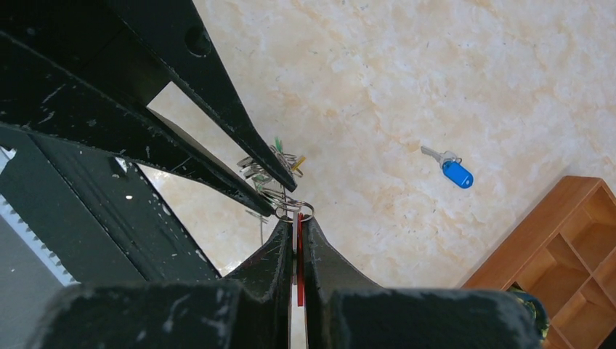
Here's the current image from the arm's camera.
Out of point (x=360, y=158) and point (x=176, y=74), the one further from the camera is point (x=360, y=158).
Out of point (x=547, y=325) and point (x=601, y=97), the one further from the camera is point (x=601, y=97).
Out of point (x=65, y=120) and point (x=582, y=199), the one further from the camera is point (x=582, y=199).
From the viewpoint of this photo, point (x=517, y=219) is 432 millimeters away.
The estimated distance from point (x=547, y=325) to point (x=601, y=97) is 327 millimeters.
